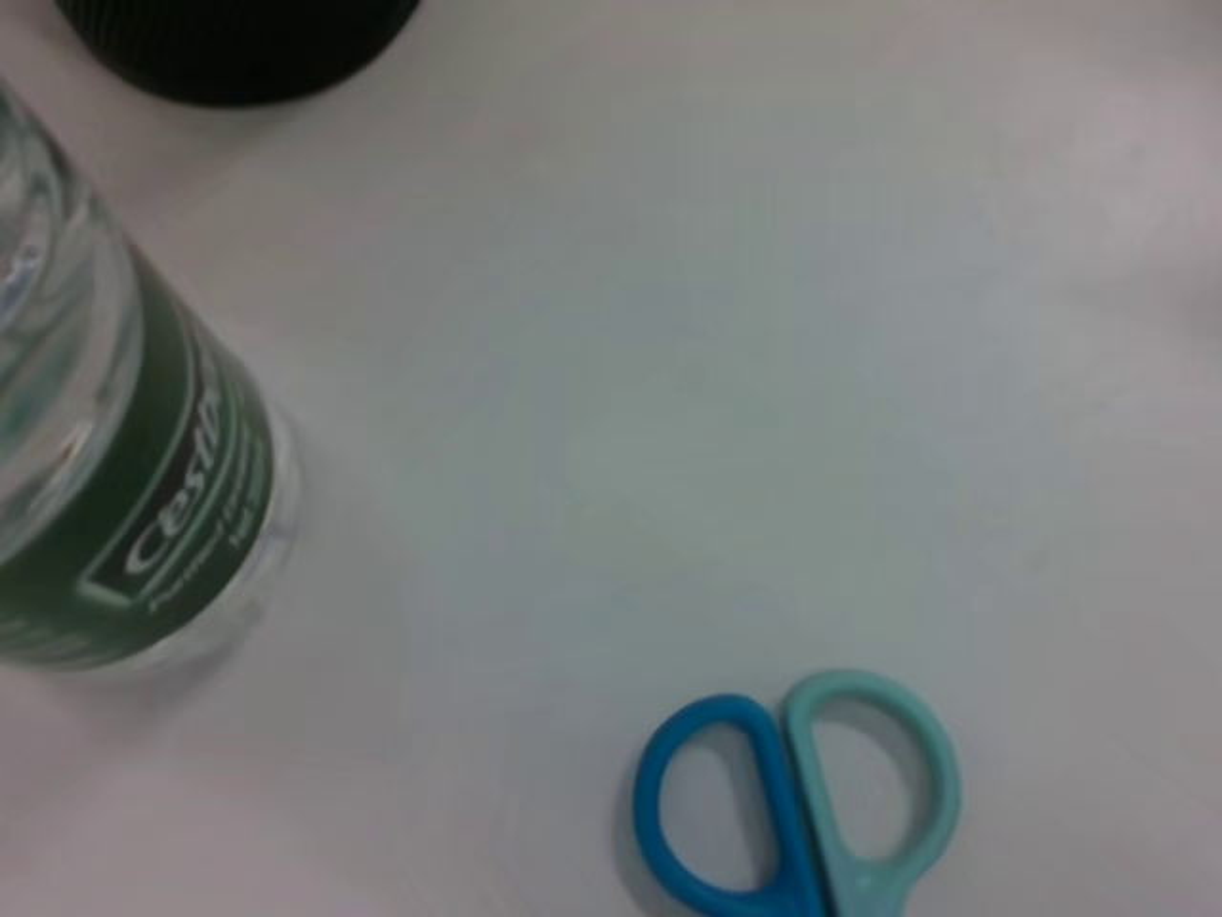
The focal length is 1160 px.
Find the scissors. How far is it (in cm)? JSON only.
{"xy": [821, 879], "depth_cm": 18.9}
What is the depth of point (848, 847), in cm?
19.5
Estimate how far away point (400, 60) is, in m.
0.238
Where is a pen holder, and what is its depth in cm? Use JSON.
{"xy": [210, 52], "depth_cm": 21.9}
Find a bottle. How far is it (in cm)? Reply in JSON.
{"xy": [149, 478], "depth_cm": 14.3}
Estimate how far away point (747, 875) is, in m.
0.194
